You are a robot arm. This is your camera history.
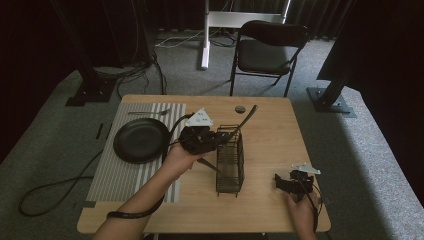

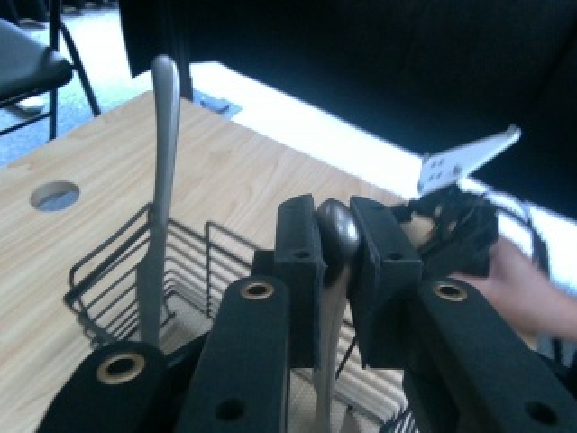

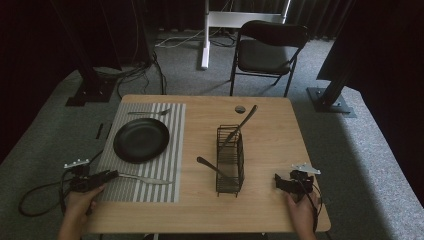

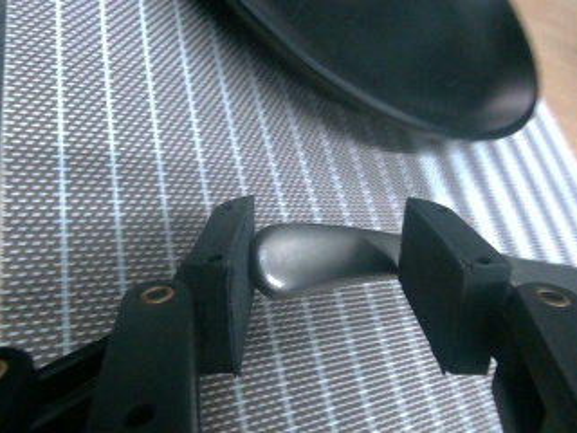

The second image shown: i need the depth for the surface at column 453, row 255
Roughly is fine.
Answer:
35 cm.
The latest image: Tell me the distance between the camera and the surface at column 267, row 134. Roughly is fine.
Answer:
14 cm.
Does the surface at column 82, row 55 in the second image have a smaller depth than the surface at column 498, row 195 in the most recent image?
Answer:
No.
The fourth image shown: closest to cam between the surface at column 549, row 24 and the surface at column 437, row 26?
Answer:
The surface at column 437, row 26.
